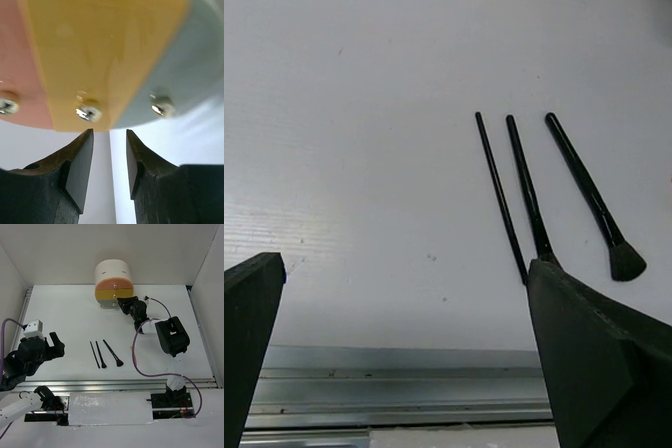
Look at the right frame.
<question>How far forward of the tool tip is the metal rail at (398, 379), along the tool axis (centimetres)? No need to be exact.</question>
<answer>7 cm</answer>
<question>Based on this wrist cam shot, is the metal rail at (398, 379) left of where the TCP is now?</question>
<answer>yes</answer>
